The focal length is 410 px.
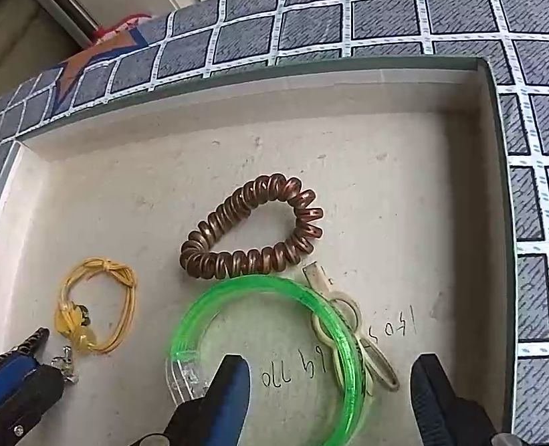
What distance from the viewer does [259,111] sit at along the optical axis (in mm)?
197

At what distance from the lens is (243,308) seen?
0.548ft

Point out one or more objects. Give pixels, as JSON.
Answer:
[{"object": "green bangle", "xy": [273, 375]}]

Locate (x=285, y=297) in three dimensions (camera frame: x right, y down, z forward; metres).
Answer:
(0.004, 0.029, 0.161)

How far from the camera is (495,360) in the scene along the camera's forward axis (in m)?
0.113

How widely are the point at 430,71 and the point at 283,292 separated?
0.105 meters

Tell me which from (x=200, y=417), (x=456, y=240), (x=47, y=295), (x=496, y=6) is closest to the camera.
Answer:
(x=200, y=417)

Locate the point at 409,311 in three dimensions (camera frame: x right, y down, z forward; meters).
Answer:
(0.049, 0.032, 0.142)

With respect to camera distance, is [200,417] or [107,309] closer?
[200,417]

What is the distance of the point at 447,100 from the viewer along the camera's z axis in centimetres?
16.2

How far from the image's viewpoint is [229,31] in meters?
0.246

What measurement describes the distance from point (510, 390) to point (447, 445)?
35 mm

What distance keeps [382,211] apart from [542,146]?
0.258 feet

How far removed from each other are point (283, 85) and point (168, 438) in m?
0.148

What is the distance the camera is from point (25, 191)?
256mm

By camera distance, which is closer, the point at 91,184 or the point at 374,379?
the point at 374,379

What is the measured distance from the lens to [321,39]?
21.6 cm

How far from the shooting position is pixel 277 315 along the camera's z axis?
160 mm
